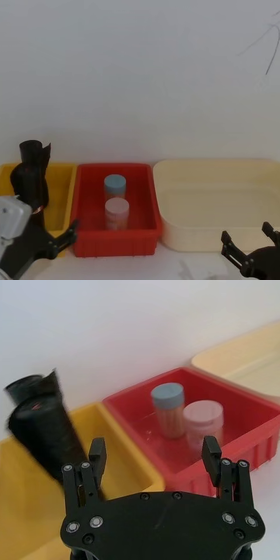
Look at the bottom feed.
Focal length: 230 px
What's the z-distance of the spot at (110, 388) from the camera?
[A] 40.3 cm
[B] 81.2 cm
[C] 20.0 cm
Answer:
[A]
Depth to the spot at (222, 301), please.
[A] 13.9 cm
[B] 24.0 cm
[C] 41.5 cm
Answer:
[C]
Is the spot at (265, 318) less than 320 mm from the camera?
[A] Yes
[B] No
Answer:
[B]
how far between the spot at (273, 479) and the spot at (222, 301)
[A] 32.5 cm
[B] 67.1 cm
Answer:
[A]
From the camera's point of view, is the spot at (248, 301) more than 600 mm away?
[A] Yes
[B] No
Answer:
[B]
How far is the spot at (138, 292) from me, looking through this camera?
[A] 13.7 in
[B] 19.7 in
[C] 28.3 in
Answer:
[A]
